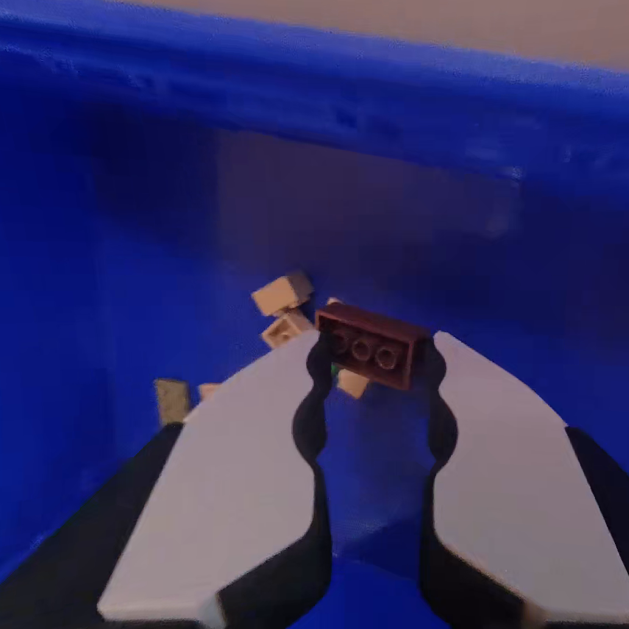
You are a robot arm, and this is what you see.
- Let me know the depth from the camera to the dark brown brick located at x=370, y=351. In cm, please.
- 13 cm
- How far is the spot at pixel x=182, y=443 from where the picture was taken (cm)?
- 9 cm
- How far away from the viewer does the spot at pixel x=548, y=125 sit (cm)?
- 8 cm
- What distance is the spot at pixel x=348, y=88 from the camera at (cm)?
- 9 cm
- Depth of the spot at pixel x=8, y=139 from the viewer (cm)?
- 19 cm
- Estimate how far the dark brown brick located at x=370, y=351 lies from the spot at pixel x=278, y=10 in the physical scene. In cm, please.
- 12 cm
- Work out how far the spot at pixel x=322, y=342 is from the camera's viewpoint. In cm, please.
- 12 cm
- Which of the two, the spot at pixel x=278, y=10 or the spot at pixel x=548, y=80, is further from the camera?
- The spot at pixel x=278, y=10
